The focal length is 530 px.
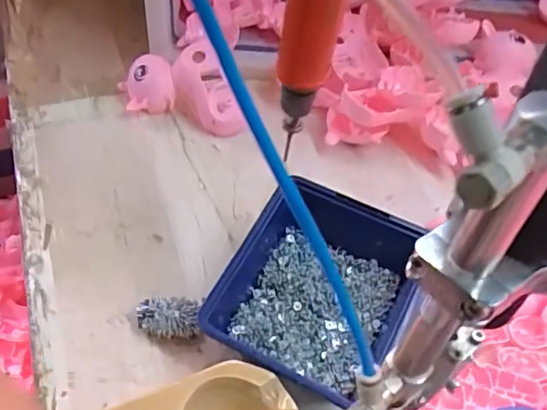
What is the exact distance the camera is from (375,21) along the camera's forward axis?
68.0 cm

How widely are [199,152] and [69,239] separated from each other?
0.590 feet

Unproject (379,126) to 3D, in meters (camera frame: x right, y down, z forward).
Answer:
(0.112, -0.083, 0.587)

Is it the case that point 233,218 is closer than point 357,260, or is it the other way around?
point 357,260

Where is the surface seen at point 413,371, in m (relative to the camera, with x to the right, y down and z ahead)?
(0.049, 0.059, 0.189)

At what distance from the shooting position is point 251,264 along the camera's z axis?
464 mm

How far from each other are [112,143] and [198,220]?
0.535 ft

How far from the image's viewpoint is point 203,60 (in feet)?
2.07

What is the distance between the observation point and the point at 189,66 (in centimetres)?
63.5

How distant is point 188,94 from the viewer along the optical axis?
613 mm

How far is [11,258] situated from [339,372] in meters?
0.72

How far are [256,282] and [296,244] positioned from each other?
0.05 metres

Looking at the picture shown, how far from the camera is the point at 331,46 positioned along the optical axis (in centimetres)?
31.2

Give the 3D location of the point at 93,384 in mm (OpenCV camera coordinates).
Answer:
(-145, 145, 408)

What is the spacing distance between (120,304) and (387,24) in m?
0.47

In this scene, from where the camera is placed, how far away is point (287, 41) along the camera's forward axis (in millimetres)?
305

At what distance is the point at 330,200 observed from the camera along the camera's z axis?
46.5cm

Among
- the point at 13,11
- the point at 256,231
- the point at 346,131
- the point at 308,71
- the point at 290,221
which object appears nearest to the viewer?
the point at 308,71

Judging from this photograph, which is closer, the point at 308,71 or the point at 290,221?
the point at 308,71

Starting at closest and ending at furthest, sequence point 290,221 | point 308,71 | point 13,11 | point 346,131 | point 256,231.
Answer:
point 308,71
point 256,231
point 290,221
point 346,131
point 13,11

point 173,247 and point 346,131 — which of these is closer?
point 173,247

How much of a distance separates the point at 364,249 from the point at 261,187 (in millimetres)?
132

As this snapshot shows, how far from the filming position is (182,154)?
609mm
